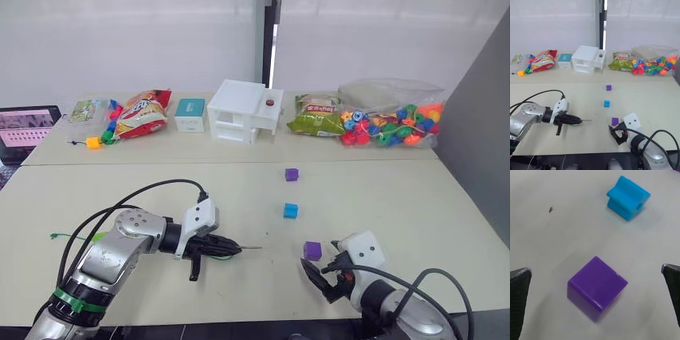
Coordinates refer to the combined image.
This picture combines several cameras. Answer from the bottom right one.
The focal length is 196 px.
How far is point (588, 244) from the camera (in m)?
0.163
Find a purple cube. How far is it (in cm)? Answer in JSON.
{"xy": [596, 287], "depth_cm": 11.4}
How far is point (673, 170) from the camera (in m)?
0.235
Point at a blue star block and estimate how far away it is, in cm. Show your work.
Location: (628, 197)
Edges: (612, 187), (642, 210)
Apparent span = √((642 - 612)² + (210 - 187)²) = 38 px
Physical span ≈ 3.4 cm
Distance = focal length · physical span / apparent span = 196 · 3.4 / 38 = 17.5 cm
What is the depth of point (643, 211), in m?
0.190
